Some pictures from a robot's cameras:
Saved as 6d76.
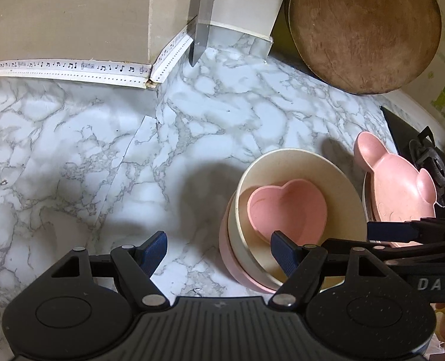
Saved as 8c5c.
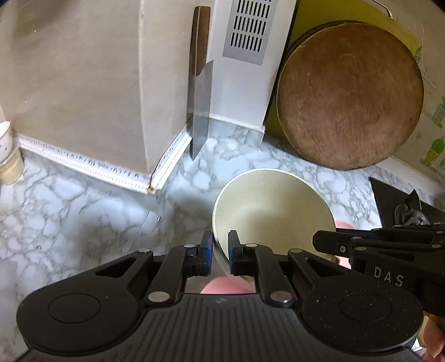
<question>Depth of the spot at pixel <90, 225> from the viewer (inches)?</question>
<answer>11.8</answer>
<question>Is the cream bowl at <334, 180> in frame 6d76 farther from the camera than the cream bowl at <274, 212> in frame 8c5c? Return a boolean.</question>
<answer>False</answer>
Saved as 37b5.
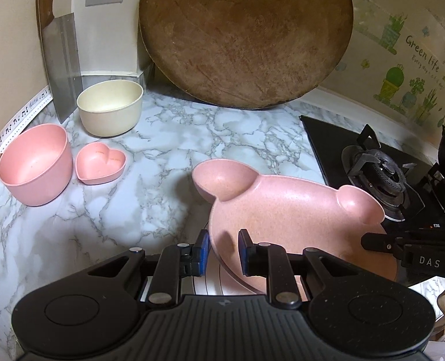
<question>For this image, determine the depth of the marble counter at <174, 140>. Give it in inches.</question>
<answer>13.1</answer>
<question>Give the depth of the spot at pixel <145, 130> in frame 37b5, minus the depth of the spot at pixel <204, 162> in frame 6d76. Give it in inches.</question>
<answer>2.9</answer>
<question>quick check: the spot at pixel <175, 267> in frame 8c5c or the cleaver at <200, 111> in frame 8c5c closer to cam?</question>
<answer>spot at pixel <175, 267> in frame 8c5c</answer>
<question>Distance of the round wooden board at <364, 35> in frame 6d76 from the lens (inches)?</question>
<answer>12.2</answer>
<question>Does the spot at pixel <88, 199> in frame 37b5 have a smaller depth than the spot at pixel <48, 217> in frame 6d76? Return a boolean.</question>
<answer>False</answer>
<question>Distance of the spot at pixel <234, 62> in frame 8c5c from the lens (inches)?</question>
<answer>14.5</answer>
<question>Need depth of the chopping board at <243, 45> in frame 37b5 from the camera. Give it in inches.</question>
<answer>12.7</answer>
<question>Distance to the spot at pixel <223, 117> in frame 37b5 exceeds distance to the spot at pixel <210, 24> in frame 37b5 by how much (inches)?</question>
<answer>4.5</answer>
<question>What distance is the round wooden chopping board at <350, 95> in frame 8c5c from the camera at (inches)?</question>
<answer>13.3</answer>
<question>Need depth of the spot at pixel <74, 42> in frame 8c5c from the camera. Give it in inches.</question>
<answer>6.2</answer>
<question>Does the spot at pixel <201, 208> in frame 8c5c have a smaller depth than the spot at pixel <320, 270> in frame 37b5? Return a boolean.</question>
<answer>False</answer>
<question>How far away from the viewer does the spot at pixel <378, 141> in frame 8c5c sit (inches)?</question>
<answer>15.7</answer>
